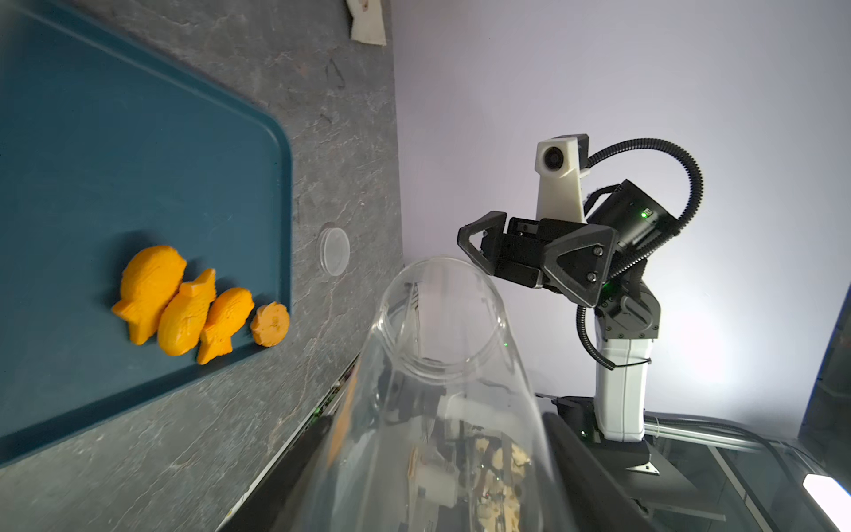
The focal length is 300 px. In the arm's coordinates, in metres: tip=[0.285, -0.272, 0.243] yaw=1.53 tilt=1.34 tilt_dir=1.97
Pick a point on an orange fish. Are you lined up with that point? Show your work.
Orange fish: pixel (152, 278)
Going straight down, the gripper lands at: (6, 366)
Offset right in the image ~ 0.052 m
Offset up in the image ~ 0.037 m
Image right, in the arm's axes = (cos(yaw), sin(yaw)) = (cos(1.53), sin(1.53)) = (0.041, 0.999)
Image up, in the arm's axes = (-sin(yaw), cos(yaw)) = (-0.999, 0.041)
Move = offset right * image right + offset up * image up = 0.052 * (0.041, 0.999) + 0.037 * (-0.999, 0.041) = (-0.035, 0.053) m
Goal = tip + move = (0.285, -0.272) + (-0.035, 0.053) = (0.250, -0.219) m
Length of the move = sqrt((-0.035)**2 + 0.053**2) = 0.064 m
Lined up (within 0.02 m)? 0.064 >= 0.02, so no
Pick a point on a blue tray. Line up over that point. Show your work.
Blue tray: pixel (140, 159)
Going straight down, the gripper lands at: (6, 366)
Offset right in the image ~ 0.057 m
Offset up in the image ~ 0.109 m
Image right, in the arm's axes = (cos(yaw), sin(yaw)) = (cos(1.53), sin(1.53)) = (0.041, 0.999)
Image up, in the arm's axes = (-sin(yaw), cos(yaw)) = (-0.999, 0.041)
Move = offset right * image right + offset up * image up = 0.057 * (0.041, 0.999) + 0.109 * (-0.999, 0.041) = (-0.107, 0.061) m
Goal = tip + move = (0.285, -0.272) + (-0.107, 0.061) = (0.178, -0.211) m
Length of the move = sqrt((-0.107)**2 + 0.061**2) = 0.123 m
Lined up before moving (within 0.02 m)? 0.123 >= 0.02, so no
